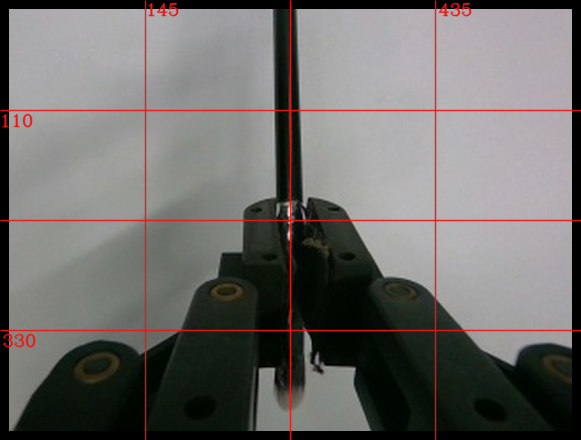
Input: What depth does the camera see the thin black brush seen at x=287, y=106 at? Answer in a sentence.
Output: The thin black brush seen at x=287, y=106 sits about 103 millimeters away.
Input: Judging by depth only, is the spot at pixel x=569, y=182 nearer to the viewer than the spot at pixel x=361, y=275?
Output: no
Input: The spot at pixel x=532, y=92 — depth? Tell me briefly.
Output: About 189 millimeters from the camera.
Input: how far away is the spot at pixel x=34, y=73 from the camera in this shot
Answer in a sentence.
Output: The spot at pixel x=34, y=73 sits about 150 millimeters away.
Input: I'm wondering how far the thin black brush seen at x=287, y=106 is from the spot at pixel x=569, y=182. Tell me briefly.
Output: approx 154 millimeters
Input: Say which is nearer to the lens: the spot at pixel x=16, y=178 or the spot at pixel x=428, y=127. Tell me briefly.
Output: The spot at pixel x=16, y=178, I think.
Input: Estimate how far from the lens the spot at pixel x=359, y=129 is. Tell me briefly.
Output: 172 millimeters from the camera.
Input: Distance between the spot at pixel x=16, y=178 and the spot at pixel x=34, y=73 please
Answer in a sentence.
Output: It's about 45 millimeters.
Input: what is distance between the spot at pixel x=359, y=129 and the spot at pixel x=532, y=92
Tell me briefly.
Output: Best guess: 86 millimeters.
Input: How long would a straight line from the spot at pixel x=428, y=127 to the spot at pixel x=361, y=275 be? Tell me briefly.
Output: roughly 122 millimeters
